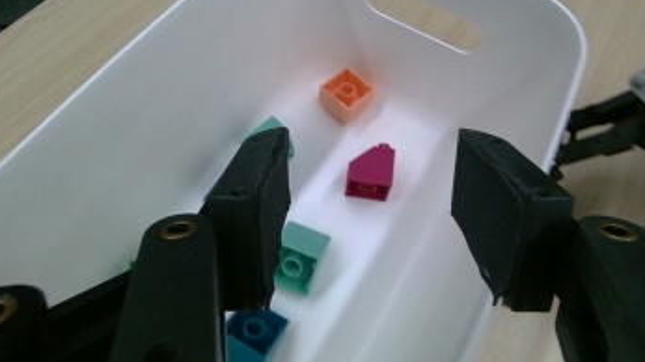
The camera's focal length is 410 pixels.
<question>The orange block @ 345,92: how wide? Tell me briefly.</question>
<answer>About 0.036 meters across.</answer>
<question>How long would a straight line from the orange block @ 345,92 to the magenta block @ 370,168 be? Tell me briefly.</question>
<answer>It comes to 0.079 meters.</answer>
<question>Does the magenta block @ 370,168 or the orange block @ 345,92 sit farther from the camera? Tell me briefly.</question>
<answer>Farther: the orange block</answer>
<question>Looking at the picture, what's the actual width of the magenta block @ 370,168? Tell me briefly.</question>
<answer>Close to 0.031 meters.</answer>
